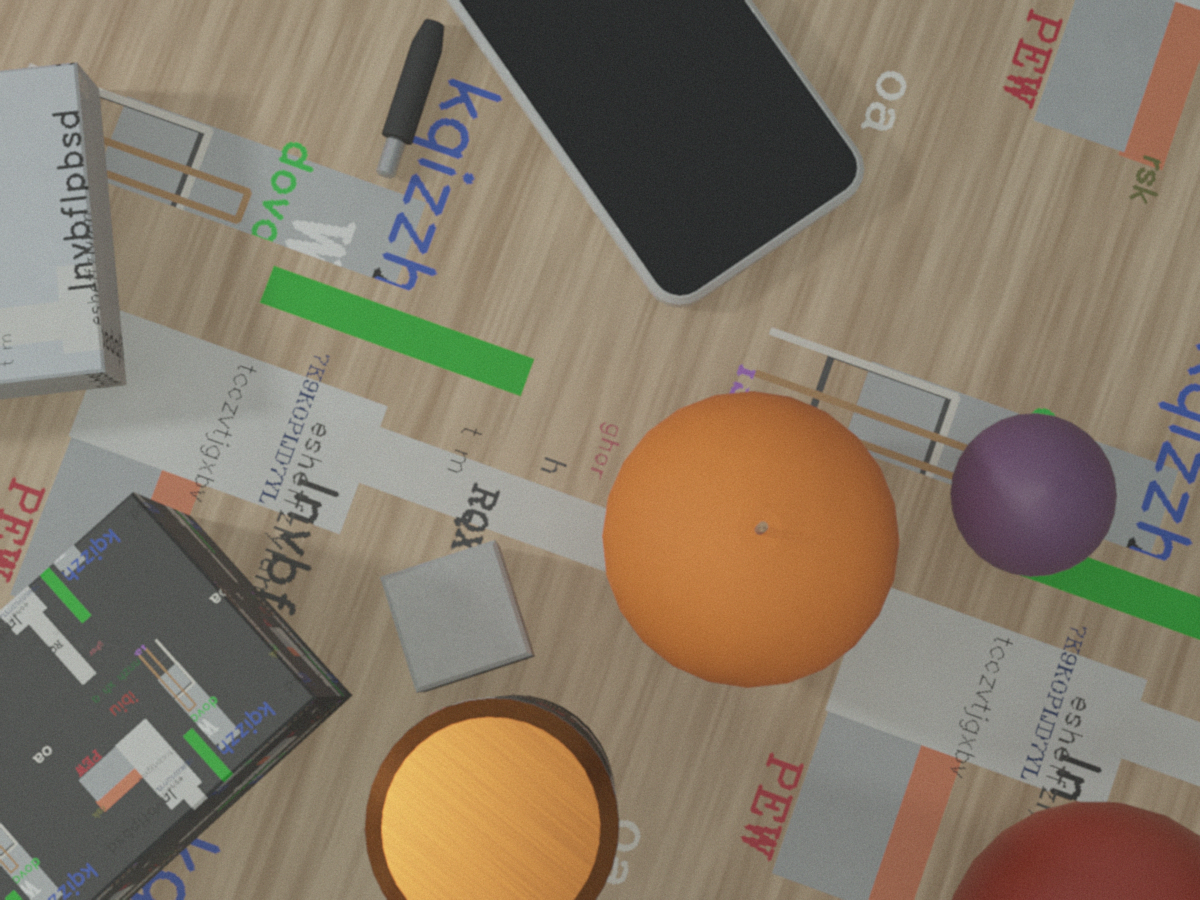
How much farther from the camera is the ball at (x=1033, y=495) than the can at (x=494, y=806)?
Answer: roughly 3.9 inches
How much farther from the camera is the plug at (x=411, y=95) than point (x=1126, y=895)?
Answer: roughly 3.2 inches
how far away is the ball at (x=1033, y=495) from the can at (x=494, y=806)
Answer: roughly 6.9 inches
